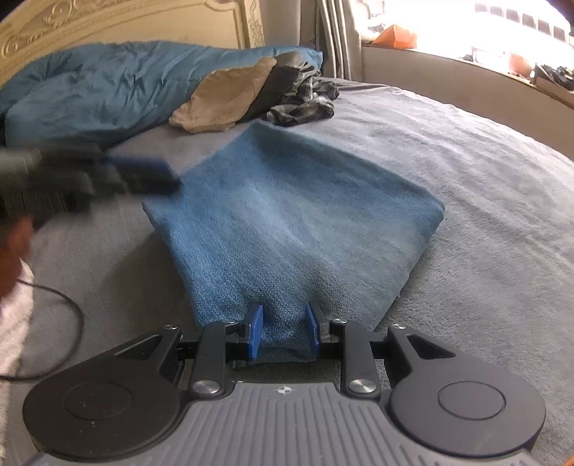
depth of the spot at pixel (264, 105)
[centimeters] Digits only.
54.8

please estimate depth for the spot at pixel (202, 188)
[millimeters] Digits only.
239

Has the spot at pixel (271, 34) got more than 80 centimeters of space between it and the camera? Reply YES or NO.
YES

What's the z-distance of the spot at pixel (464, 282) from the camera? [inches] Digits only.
7.3

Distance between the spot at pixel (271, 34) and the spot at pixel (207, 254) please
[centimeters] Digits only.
160.3

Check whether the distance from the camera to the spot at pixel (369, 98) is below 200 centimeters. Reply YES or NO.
YES

